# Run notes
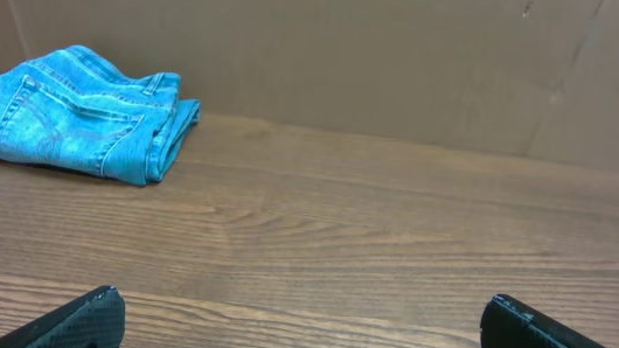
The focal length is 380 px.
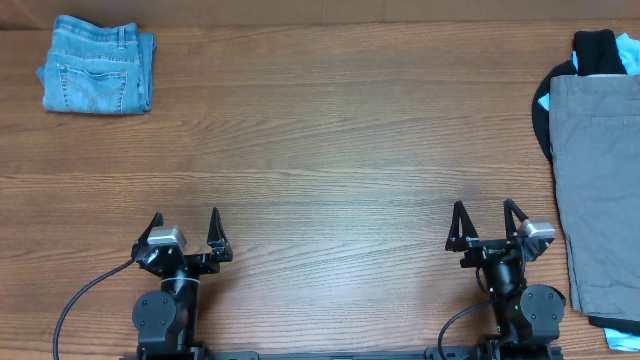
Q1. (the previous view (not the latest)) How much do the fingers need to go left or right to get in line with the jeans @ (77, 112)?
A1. Something like 25.8 cm to the left.

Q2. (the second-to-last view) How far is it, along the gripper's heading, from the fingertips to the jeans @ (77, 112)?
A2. About 34.2 cm.

